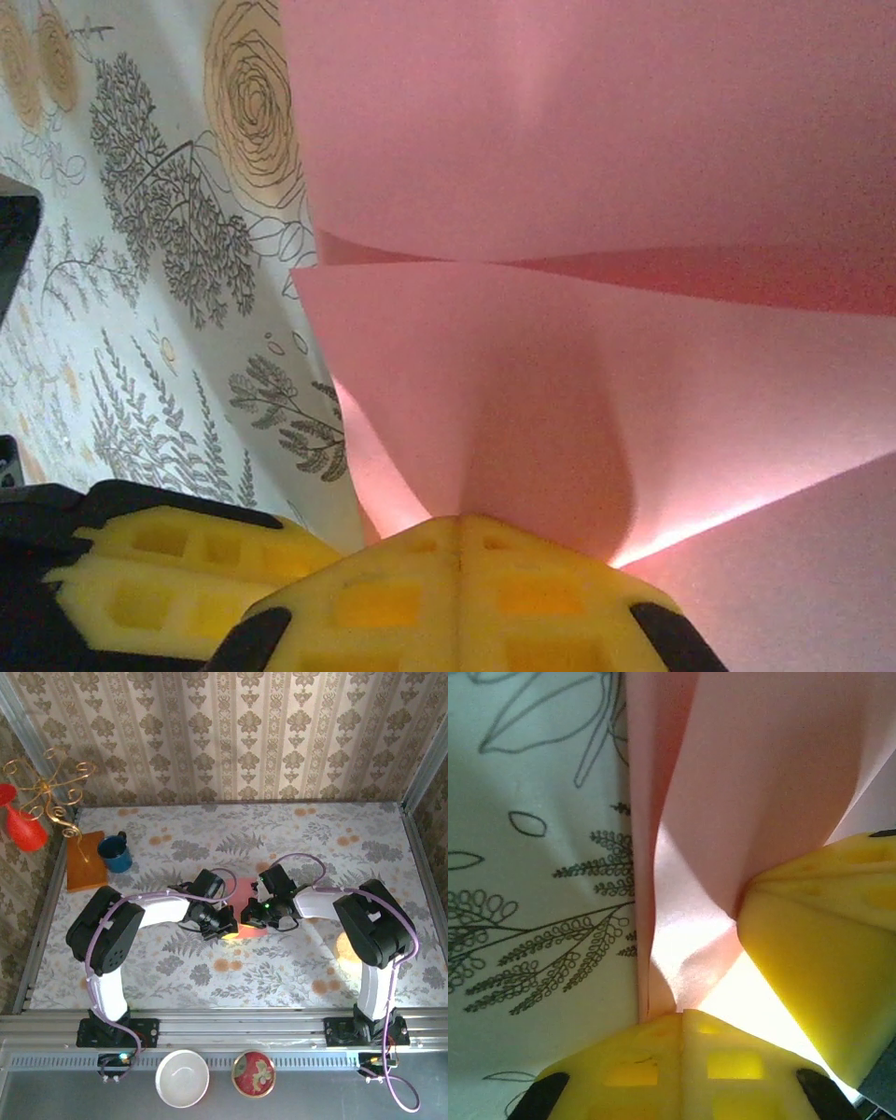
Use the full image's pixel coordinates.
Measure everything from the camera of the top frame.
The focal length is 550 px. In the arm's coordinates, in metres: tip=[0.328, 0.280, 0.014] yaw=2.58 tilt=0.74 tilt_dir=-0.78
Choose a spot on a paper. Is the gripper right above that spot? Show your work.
Paper: at (588, 142)
Where the gripper would land: (464, 539)
Offset right in the image ~ 0.020 m
Offset up in the image ~ 0.064 m
Image right, in the arm's axes = (cos(yaw), sin(yaw)) = (cos(2.58), sin(2.58)) = (-0.846, 0.533)
Image up, in the arm's axes = (-sin(yaw), cos(yaw)) = (-0.533, -0.846)
Move = offset right * image right + offset up * image up = 0.020 * (-0.846, 0.533) + 0.064 * (-0.533, -0.846) = (-0.051, -0.043) m
Target = tip + move = (0.328, 0.280) + (-0.051, -0.043) = (0.277, 0.237) m
Length of the move = sqrt((-0.051)**2 + (-0.043)**2) = 0.067 m
Lined up (within 0.02 m)? 0.067 >= 0.02, so no
